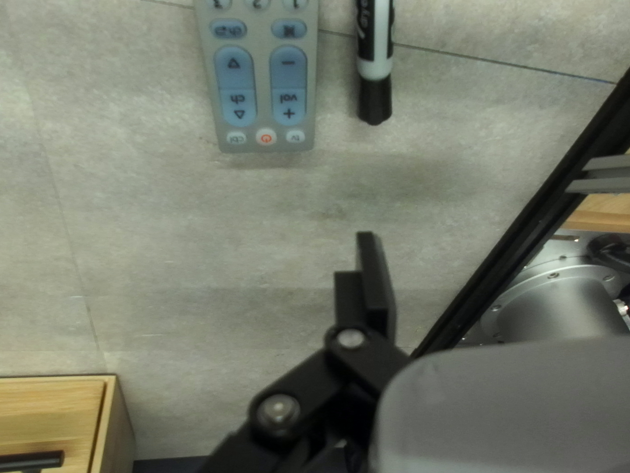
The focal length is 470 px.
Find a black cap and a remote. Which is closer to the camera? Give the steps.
Black cap: at (375, 89), depth ≈ 22.1 cm
Remote: at (258, 32), depth ≈ 18.6 cm
Comparison: 18.6 < 22.1
Closer to the camera: remote
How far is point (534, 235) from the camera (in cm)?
33.0
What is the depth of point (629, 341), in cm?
8.2
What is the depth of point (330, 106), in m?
0.243
